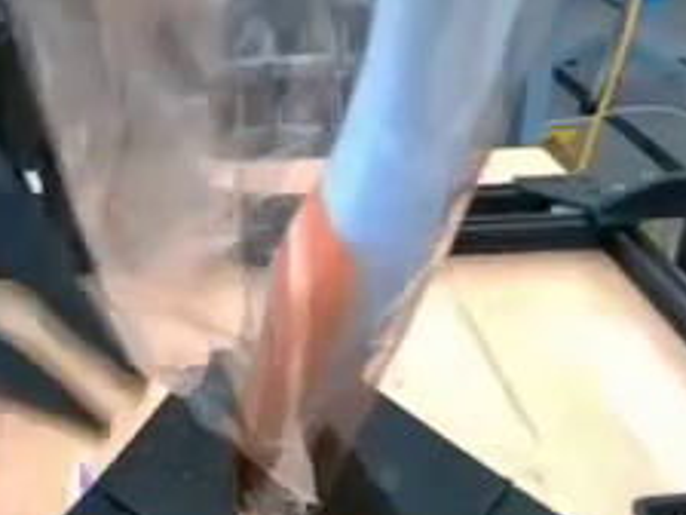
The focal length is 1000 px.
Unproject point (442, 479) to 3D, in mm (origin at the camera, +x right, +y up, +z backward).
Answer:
(7, -17, -78)

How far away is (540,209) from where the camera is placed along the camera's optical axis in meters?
0.75

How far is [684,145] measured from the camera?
320.1 centimetres

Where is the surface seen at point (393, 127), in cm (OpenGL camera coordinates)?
(0.2, 0.7, -5.4)

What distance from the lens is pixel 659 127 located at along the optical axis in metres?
3.33

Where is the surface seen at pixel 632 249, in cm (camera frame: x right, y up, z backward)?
(18.4, 0.6, -69.2)

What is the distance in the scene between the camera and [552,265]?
2.305 feet

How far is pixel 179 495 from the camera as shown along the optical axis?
0.07 meters

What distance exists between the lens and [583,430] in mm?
543

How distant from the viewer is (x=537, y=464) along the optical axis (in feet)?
1.69

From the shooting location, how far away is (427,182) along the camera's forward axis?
0.182 ft

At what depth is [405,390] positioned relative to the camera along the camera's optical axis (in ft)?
1.86

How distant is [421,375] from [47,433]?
21.2cm
